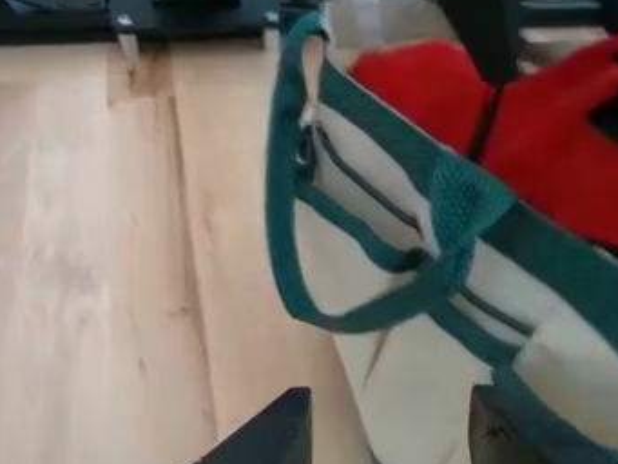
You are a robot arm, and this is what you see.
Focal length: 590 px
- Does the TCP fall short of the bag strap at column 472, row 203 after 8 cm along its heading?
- No.
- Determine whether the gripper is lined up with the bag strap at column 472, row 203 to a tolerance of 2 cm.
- No.
